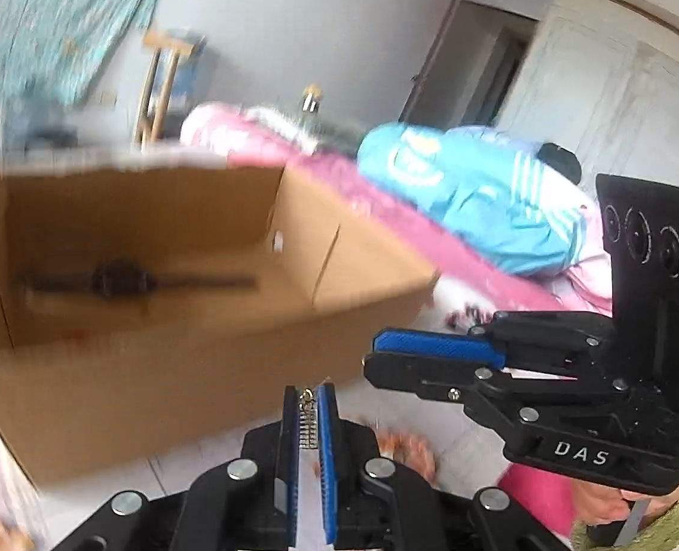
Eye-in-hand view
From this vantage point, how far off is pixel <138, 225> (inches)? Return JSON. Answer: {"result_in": 12.3}
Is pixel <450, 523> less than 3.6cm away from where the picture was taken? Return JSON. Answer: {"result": false}
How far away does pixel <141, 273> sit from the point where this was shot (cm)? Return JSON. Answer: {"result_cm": 30.3}
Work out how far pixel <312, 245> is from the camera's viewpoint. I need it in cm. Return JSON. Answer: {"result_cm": 38.8}
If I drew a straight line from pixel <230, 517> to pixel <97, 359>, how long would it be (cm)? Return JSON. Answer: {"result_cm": 8.9}
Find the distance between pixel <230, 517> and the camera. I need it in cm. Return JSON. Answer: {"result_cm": 6.2}
